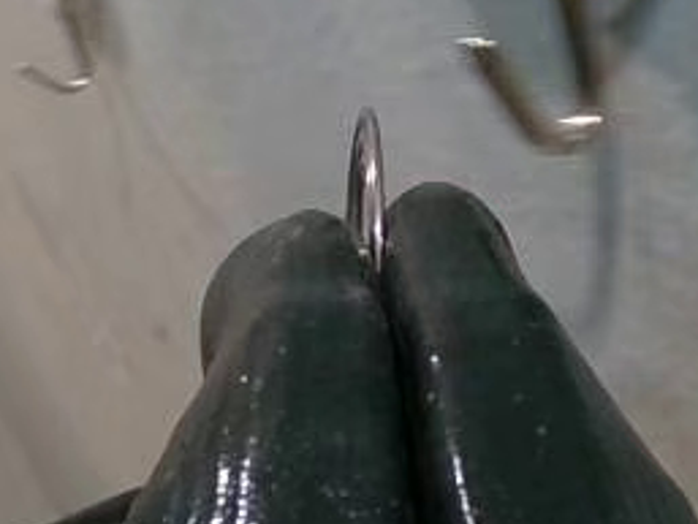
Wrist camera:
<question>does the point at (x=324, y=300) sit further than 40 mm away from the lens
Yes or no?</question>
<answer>Yes</answer>
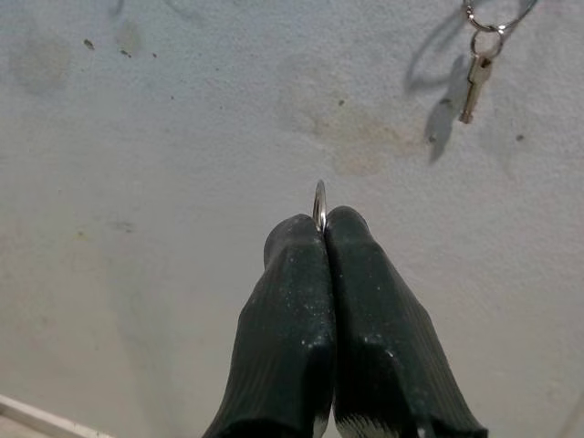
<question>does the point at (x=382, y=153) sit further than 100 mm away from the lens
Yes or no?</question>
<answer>Yes</answer>
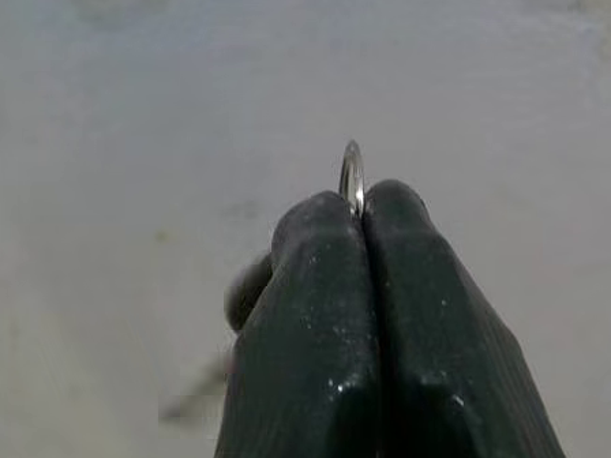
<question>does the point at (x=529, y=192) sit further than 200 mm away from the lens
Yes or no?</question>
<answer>Yes</answer>
